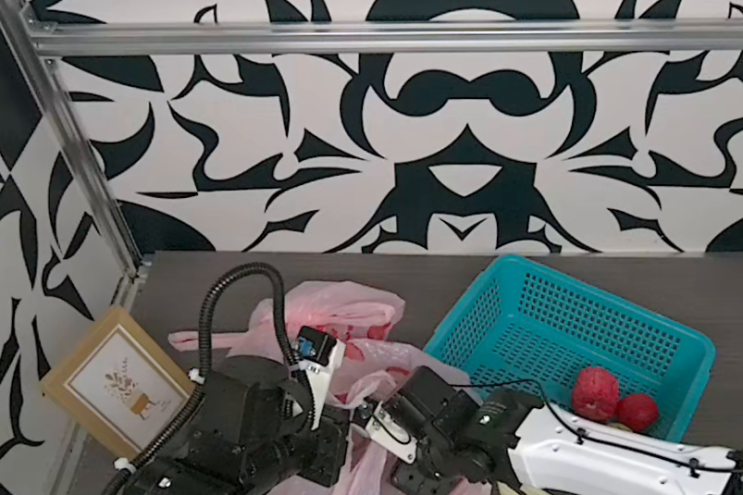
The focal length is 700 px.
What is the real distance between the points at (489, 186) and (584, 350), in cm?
31.0
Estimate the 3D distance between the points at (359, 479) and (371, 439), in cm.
5.0
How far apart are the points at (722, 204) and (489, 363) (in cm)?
48.9
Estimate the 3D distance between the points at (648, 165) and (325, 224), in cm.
54.8
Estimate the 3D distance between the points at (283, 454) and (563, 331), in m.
0.601
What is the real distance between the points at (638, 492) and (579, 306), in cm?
56.3
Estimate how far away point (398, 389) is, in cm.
67.1
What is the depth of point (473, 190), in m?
1.165
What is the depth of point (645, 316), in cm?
102.8
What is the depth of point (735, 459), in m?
0.518
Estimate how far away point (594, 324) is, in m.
1.071
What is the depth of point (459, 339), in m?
1.034
